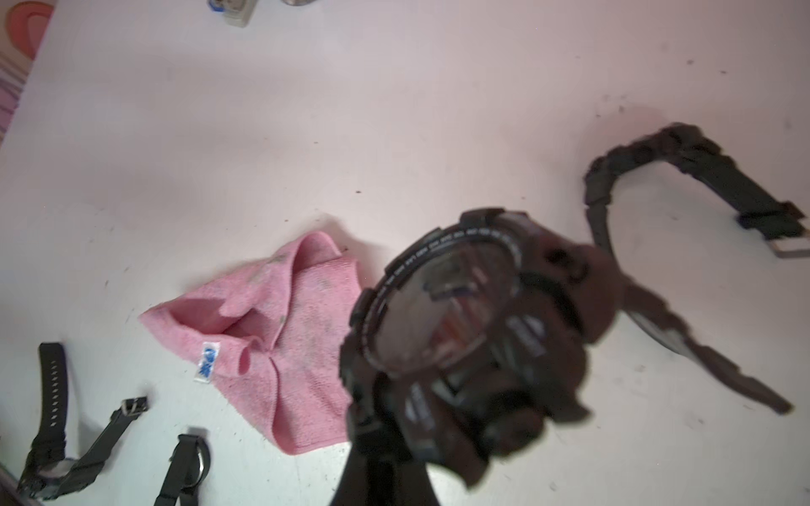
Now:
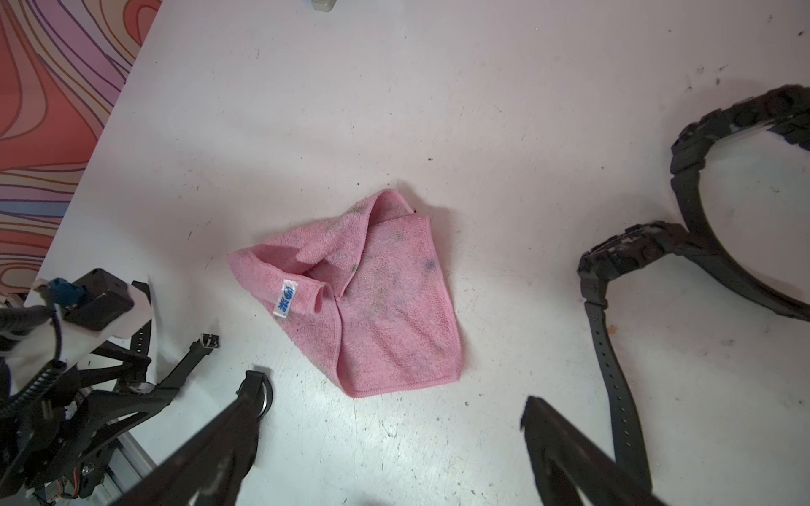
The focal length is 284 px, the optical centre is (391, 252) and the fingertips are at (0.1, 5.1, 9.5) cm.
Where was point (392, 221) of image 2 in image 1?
[318, 267]
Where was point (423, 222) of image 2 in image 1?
[349, 267]
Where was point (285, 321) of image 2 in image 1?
[215, 379]
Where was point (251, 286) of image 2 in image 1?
[171, 347]
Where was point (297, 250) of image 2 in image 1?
[222, 301]
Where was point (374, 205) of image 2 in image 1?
[297, 252]
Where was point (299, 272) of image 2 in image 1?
[222, 329]
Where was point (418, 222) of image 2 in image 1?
[344, 268]
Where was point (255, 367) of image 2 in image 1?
[189, 428]
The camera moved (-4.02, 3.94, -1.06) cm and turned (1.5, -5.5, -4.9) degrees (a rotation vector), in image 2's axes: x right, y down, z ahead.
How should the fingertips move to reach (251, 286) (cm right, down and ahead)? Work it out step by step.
In image 1: (171, 347)
Lens distortion: small
Without the rotation = (171, 347) rotated by (-1.5, 5.5, 4.9) degrees = (203, 332)
Parallax in x = 203 - 251 = -48 px
Pixels from centre = 203 - 391 = -188 px
Depth = (focal length × move right - pixels from centre × move ahead) / parallax = (284 × (-4.02) - (-188) × (-1.06)) / (-48) = (-1141.68 - 199.28) / (-48) = -1340.96 / (-48) = 27.9 cm
Right of the camera ≈ -13.8 cm
Down from the camera ≈ 3.1 cm
From the fingertips = (right, down, depth) - fingertips = (-13.8, 3.1, 27.9) - (0.1, 5.1, 9.5) = (-13.9, -2.0, 18.4) cm
Between the fingers? no
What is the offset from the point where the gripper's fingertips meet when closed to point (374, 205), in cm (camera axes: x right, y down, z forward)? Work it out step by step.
In image 1: (297, 252)
Lens distortion: small
Without the rotation = (297, 252) rotated by (-1.5, 5.5, 4.9) degrees = (326, 253)
Parallax in x = 326 - 374 = -48 px
Pixels from centre = 326 - 391 = -65 px
Depth = (focal length × move right - pixels from centre × move ahead) / parallax = (284 × (-4.02) - (-65) × (-1.06)) / (-48) = (-1141.68 - 68.9) / (-48) = -1210.58 / (-48) = 25.2 cm
Right of the camera ≈ -1.5 cm
Down from the camera ≈ -3.9 cm
From the fingertips = (right, down, depth) - fingertips = (-1.5, -3.9, 25.2) - (0.1, 5.1, 9.5) = (-1.6, -9.0, 15.7) cm
Between the fingers? no
